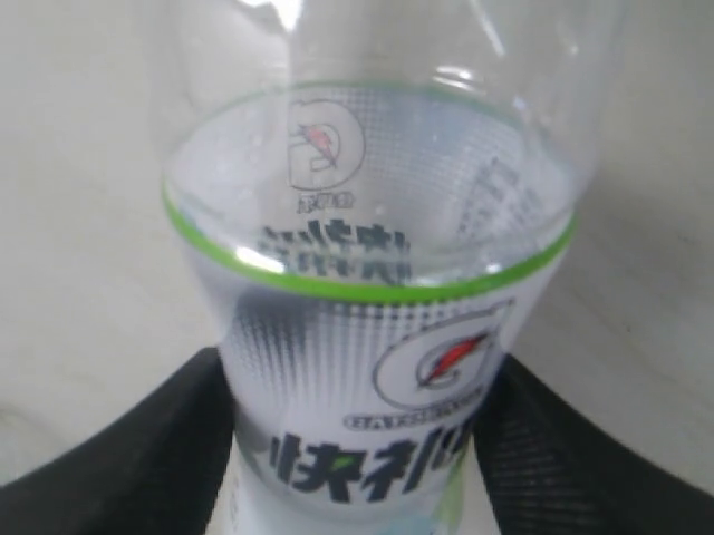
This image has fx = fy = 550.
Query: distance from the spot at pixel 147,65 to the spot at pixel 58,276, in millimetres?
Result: 89 mm
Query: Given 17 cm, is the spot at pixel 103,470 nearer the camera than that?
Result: Yep
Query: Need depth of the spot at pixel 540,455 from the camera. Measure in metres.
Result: 0.085 m
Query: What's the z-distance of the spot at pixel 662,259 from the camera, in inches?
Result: 5.4 in
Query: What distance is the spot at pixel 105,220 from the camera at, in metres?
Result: 0.167 m
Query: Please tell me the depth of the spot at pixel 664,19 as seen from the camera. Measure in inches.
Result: 4.2 in
